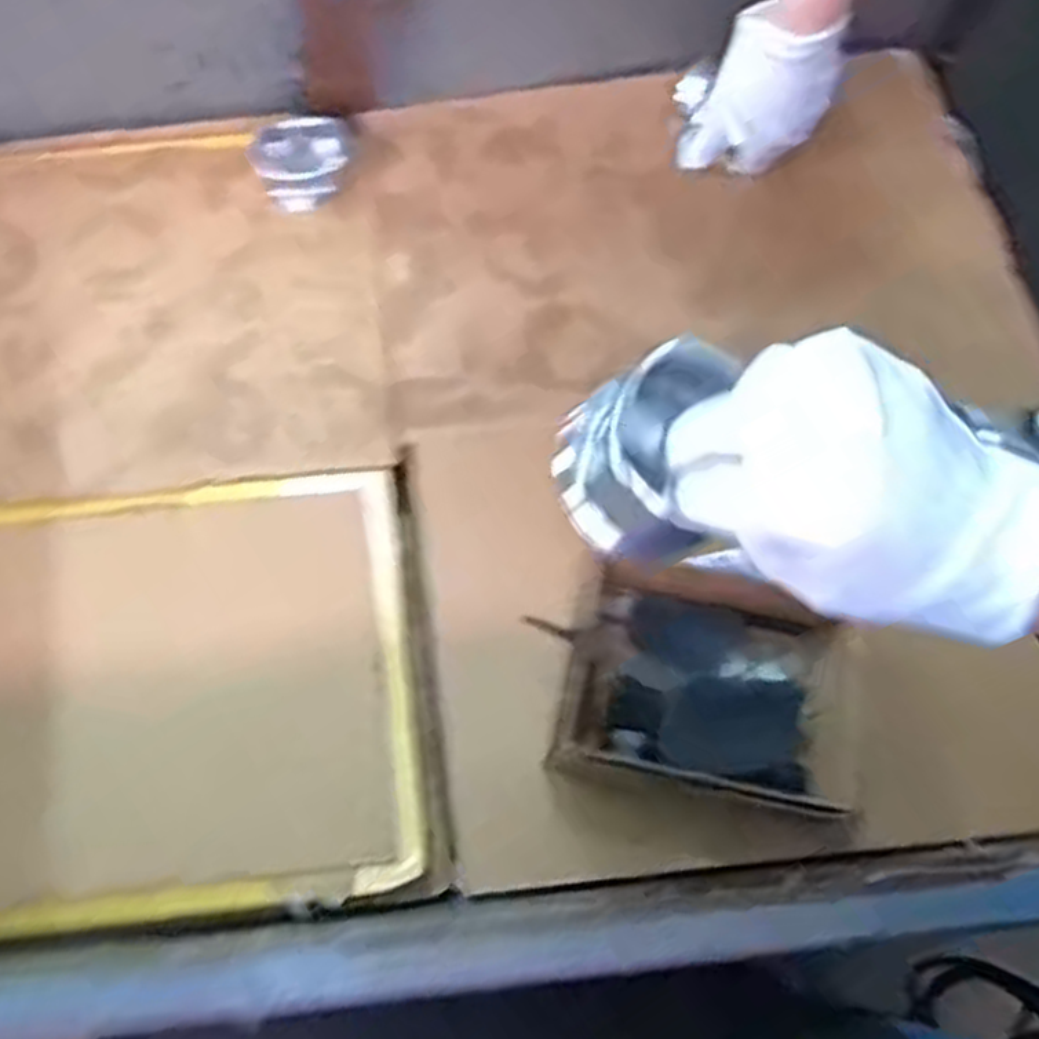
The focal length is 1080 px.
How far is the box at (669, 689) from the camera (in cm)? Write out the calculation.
Edges: (523, 622), (853, 679)
Actual size ~ 23.4 cm
Apparent size = sqrt((853 - 523)**2 + (679 - 622)**2) = 335 px
Depth = focal length * actual size / apparent size = 1080 * 23.4 / 335 = 75.4 cm
